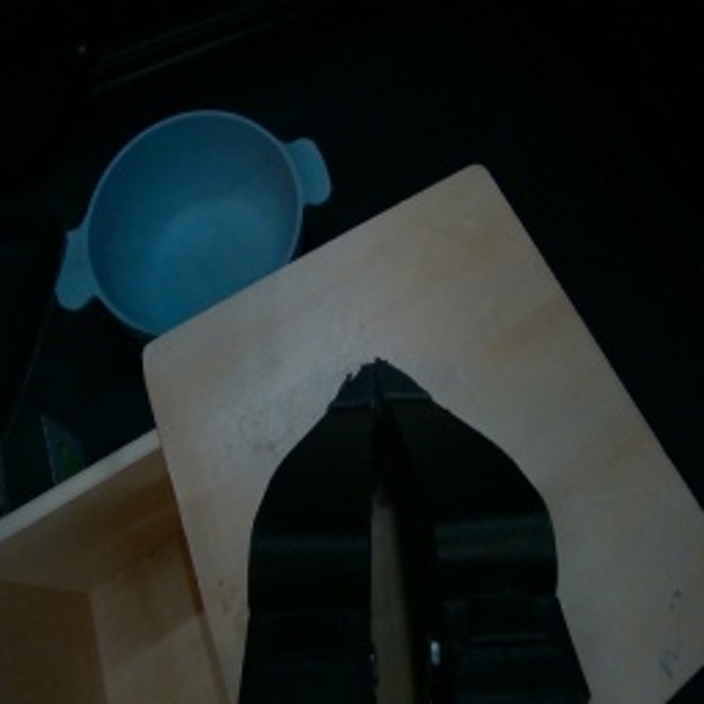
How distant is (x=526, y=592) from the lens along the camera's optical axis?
7.1 centimetres

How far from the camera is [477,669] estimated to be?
0.06m

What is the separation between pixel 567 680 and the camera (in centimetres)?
6.3

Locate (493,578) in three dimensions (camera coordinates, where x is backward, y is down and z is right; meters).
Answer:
(-0.071, 0.028, 0.023)

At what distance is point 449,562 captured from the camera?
0.07 metres

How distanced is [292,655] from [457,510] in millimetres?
32

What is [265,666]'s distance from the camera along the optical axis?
65mm

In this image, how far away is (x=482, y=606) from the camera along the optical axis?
0.231ft

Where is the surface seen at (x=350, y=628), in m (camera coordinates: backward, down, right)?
(-0.069, 0.033, -0.001)

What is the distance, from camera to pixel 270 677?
0.06 m

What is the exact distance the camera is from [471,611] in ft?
0.23

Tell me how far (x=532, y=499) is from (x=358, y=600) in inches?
1.28

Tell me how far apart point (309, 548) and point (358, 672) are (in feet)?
0.05

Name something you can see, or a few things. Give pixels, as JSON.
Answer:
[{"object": "flat pale wooden panel", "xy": [413, 334]}]
